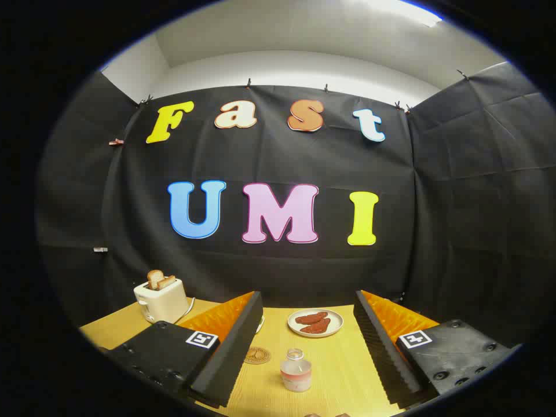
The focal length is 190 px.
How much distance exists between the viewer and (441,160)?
0.656 meters

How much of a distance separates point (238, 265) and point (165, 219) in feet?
1.513

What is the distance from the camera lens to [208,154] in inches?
35.31

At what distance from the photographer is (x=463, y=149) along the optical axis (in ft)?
1.664

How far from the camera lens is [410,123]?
2.906 ft

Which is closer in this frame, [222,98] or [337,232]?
[337,232]

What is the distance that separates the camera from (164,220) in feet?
2.807

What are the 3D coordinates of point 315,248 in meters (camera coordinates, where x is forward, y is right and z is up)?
(0.813, 0.165, -0.202)

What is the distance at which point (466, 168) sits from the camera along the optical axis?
0.502m

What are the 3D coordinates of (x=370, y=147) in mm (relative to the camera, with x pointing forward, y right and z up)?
(883, 479, 382)

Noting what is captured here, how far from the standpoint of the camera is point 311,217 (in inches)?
32.82

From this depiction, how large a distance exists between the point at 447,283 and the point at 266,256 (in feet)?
2.765

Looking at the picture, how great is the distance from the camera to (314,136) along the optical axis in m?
0.897

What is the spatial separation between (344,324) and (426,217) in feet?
2.336

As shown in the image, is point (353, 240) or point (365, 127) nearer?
point (353, 240)

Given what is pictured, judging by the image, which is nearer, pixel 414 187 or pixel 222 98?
pixel 414 187

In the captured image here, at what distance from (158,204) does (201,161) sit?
13.47 inches
